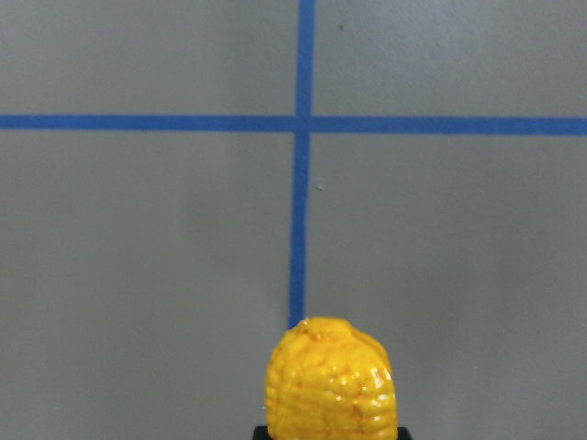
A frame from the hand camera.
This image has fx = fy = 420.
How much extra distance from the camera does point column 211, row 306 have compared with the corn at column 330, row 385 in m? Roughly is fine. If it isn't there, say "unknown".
Roughly 0.13 meters
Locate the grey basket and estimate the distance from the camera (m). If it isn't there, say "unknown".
unknown
